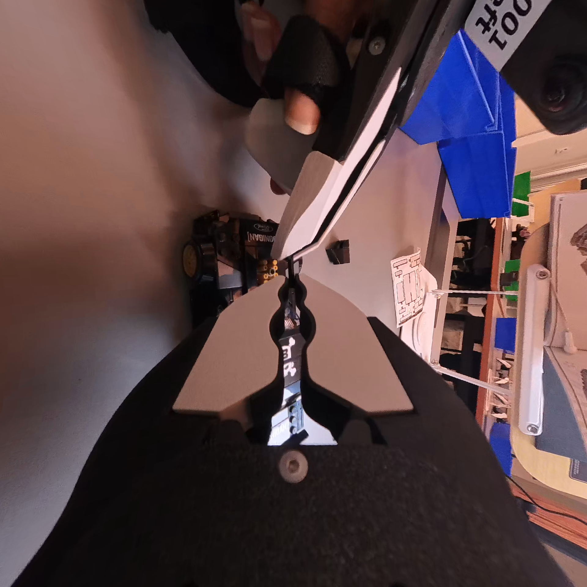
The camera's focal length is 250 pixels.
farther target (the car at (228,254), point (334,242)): Point (334,242)
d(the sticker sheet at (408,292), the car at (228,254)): 33.3 cm
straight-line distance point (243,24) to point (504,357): 222.8 cm
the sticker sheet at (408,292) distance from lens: 39.0 cm
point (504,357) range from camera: 169.0 cm
